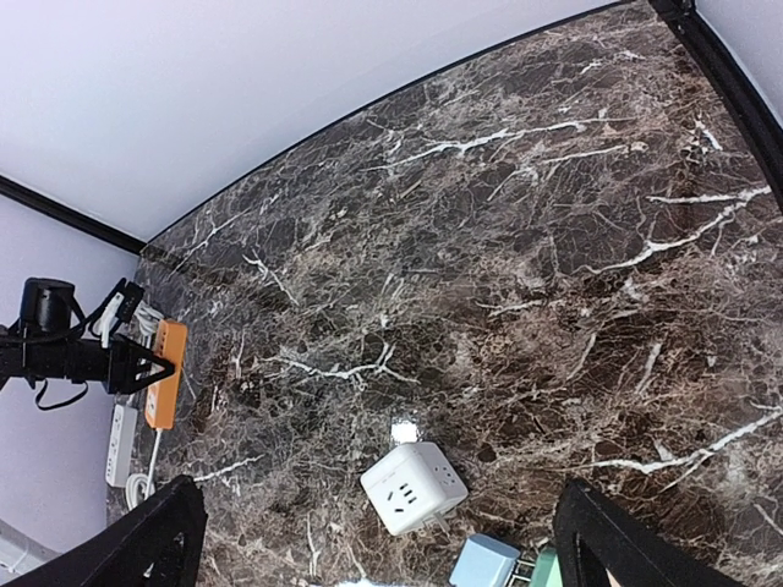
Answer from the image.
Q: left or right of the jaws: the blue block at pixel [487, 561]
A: right
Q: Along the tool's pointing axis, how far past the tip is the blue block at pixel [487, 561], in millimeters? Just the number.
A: 90
